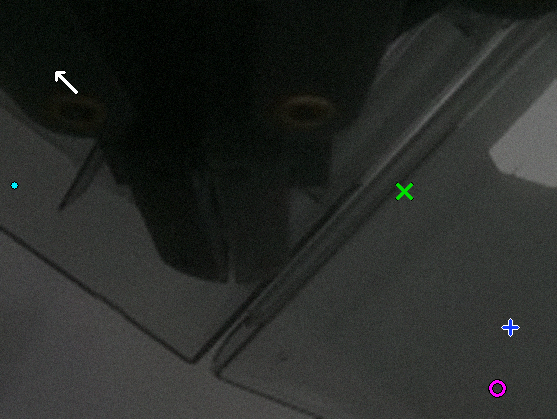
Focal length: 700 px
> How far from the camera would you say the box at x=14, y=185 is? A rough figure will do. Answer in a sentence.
It's roughly 0.21 m from the lens.
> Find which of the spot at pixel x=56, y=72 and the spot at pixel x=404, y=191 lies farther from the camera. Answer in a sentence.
I'd go with the spot at pixel x=404, y=191.
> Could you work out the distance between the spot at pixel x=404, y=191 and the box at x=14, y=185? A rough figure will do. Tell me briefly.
Roughly 0.12 m.
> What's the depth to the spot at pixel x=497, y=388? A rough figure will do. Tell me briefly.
Estimated at 0.24 m.
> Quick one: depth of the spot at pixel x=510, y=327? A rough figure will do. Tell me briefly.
Depth: 0.22 m.
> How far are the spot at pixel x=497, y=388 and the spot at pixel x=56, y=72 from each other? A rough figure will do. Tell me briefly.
Looks like 0.21 m.
